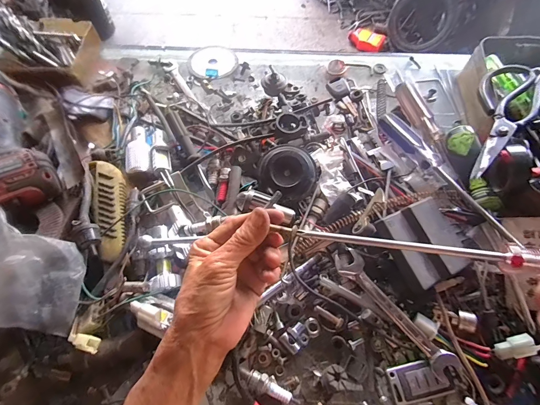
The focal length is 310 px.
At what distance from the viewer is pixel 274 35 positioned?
1.954m

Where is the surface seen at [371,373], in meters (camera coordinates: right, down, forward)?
(0.098, 0.165, 0.296)

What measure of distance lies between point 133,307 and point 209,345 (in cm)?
8.9

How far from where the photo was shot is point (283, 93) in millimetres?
440

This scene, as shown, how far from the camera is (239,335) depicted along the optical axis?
0.251 metres

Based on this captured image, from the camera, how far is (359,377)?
29.3cm

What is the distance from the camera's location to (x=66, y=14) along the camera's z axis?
1700mm

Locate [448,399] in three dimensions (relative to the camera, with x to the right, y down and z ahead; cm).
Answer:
(16.7, 18.5, 28.9)

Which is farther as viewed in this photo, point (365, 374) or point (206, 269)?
point (365, 374)

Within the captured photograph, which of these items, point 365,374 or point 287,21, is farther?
point 287,21

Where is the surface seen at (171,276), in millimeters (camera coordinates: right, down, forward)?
(-99, 75, 306)

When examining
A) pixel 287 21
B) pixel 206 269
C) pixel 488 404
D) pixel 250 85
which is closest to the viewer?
pixel 206 269

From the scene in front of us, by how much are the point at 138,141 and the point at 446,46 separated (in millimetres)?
2457

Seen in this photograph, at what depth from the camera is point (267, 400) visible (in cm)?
28.0

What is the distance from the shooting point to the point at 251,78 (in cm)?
45.2

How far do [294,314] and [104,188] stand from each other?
24.8 cm

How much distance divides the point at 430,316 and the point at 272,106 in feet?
1.047

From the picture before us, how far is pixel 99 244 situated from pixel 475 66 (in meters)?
0.509

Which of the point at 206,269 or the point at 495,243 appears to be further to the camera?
the point at 495,243

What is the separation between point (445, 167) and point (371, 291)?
18.7 centimetres

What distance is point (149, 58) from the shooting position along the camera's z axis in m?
0.471

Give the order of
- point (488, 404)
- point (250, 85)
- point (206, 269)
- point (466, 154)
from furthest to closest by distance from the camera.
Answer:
point (250, 85), point (466, 154), point (488, 404), point (206, 269)

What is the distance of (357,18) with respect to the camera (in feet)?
6.721
